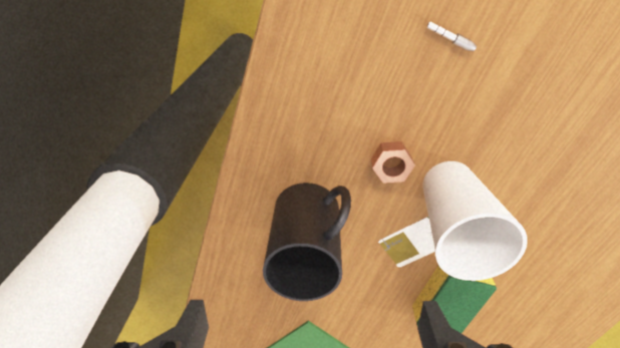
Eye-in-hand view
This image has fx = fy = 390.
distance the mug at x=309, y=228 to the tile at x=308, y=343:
29.7 cm
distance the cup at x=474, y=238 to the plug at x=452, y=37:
19.9 cm
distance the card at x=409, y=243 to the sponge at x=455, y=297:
8.9 cm
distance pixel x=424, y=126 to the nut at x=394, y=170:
5.7 cm
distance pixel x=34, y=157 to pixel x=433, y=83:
52.7 cm
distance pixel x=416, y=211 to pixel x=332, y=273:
13.3 cm
